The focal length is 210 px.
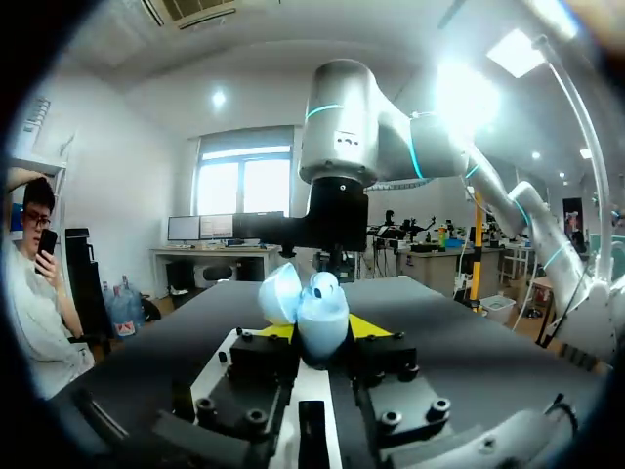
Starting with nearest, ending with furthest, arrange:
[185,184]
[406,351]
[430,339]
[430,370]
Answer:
[406,351]
[430,370]
[430,339]
[185,184]

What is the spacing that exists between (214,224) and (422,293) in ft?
8.179

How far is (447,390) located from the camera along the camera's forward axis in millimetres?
150

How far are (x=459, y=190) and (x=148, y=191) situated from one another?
15.098 feet

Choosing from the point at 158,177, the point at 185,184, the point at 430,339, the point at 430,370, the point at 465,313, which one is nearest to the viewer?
the point at 430,370

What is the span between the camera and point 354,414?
5.63 inches

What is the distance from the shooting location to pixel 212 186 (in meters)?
2.756

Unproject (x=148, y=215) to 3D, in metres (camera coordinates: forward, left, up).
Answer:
(1.954, 2.237, 0.305)

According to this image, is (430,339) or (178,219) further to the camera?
(178,219)

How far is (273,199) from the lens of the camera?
9.290 feet

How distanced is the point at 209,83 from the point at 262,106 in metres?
0.804

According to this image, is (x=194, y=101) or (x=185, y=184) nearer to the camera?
(x=194, y=101)

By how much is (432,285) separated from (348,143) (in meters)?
1.572

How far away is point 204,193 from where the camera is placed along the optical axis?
9.001 ft

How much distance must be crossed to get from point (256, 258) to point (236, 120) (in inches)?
78.23

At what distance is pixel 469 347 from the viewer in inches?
8.66

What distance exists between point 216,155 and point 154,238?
5.118 ft

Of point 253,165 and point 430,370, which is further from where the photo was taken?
point 253,165

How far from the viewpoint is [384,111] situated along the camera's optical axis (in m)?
0.233

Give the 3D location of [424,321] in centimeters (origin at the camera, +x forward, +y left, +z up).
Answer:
(33.8, -19.8, -16.0)

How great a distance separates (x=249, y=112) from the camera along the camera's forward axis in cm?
230.6

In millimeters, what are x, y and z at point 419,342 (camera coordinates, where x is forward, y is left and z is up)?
(270, -155, -164)

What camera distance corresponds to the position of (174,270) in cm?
228.6
